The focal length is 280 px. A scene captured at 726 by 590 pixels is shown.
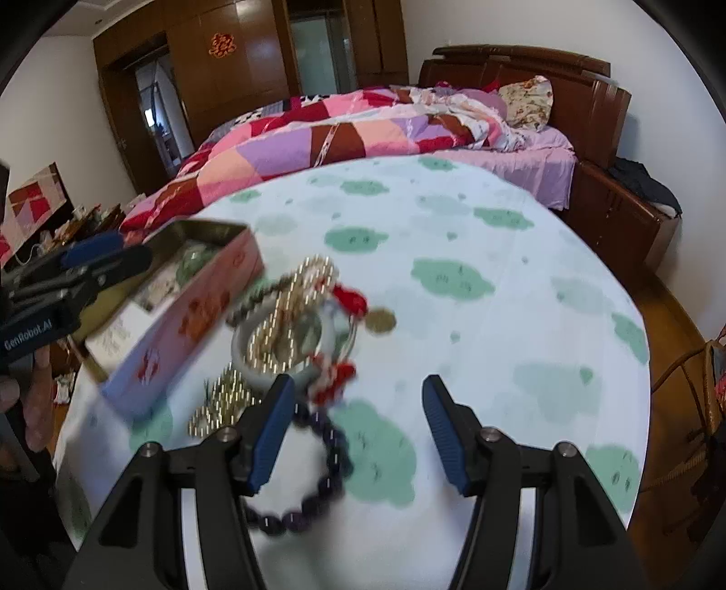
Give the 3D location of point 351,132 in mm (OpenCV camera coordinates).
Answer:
(-10, -605, 813)

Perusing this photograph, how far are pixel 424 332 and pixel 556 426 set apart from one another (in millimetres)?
111

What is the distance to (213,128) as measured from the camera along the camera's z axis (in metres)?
2.35

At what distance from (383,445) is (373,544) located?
0.06 metres

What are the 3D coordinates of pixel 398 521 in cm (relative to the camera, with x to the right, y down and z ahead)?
(2.2, 10.5, 10.8)

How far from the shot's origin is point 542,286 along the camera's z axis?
0.641 ft

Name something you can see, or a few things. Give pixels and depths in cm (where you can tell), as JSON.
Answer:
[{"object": "box", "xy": [182, 318], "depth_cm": 18.6}, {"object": "quilted bed", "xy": [345, 132], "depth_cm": 81.0}, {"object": "dark bead bracelet", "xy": [313, 490]}, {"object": "cloud-print tablecloth", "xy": [454, 282], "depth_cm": 21.6}]

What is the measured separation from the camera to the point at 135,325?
224mm

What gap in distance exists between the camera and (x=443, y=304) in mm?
202

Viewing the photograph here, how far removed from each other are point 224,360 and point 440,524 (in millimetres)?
182

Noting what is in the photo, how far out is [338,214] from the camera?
1.020ft

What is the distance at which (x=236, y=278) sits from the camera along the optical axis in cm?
23.6

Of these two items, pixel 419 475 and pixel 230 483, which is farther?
pixel 419 475

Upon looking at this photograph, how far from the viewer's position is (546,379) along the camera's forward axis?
0.14 m

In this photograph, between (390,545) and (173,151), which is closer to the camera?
(390,545)

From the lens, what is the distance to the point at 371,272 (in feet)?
0.78

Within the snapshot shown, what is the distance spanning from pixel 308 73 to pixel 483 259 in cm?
406.6

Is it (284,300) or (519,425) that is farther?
(284,300)
